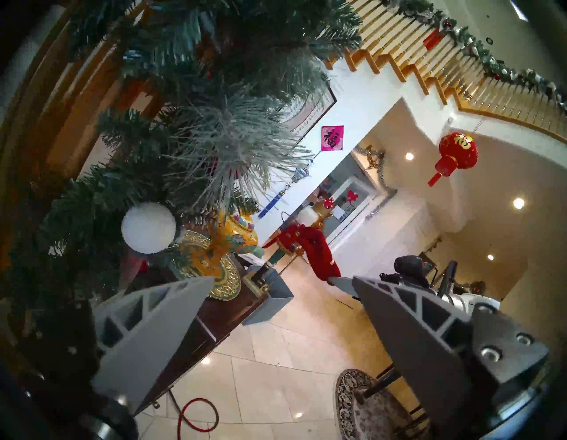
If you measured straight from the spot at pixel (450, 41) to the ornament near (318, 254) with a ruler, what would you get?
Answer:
About 316.0 centimeters apart.
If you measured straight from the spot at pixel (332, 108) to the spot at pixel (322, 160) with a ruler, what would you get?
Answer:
About 45.8 centimeters apart.
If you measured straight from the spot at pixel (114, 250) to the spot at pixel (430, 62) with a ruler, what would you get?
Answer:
About 295.6 centimeters apart.
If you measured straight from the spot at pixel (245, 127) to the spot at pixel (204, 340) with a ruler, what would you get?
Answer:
About 42.1 centimeters apart.
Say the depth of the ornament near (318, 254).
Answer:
Looks like 32.5 centimeters.
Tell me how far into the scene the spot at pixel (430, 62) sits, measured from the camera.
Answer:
The camera is 187.5 centimeters from the spot at pixel (430, 62).
